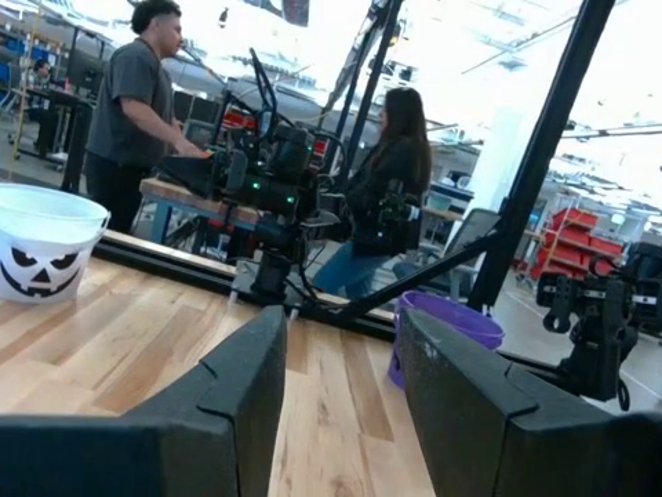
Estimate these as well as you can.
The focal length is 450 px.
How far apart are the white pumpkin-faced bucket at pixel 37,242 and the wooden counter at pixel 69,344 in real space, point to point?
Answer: 0.13 meters
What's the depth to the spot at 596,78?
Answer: 4.41 meters
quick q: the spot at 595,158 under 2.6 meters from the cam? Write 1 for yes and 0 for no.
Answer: 0
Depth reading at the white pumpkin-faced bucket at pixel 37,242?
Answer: 0.49 meters
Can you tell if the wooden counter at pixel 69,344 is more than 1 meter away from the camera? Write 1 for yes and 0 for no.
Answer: 0
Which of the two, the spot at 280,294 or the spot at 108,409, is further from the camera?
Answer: The spot at 280,294
